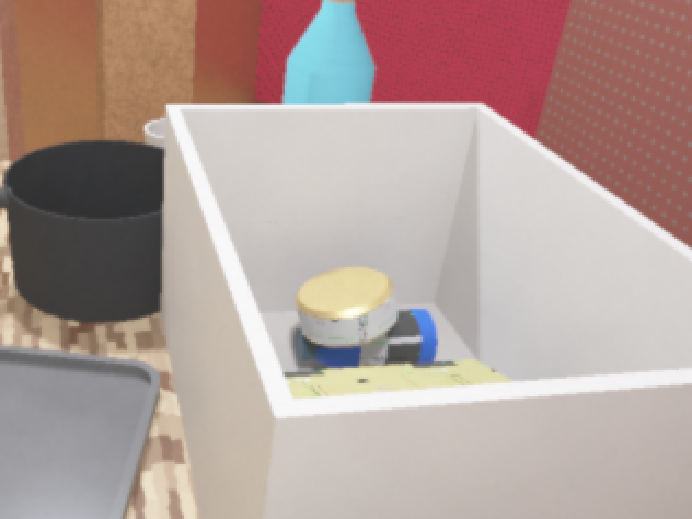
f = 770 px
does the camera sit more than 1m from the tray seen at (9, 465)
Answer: no
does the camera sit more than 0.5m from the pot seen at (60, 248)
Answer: yes
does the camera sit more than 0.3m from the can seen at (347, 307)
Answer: yes
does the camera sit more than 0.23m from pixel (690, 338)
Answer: yes
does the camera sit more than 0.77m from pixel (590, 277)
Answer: no
